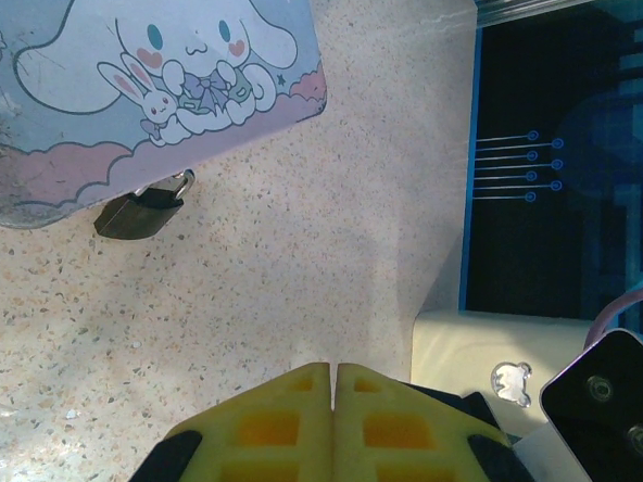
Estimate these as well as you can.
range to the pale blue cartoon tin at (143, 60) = 14.1 centimeters.
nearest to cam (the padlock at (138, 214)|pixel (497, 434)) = Pixel (497, 434).
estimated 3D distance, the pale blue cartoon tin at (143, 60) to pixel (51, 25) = 2.8 centimeters.
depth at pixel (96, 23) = 12.7 centimeters.
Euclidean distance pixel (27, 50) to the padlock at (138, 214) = 9.2 centimeters.
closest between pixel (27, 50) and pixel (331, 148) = Pixel (27, 50).
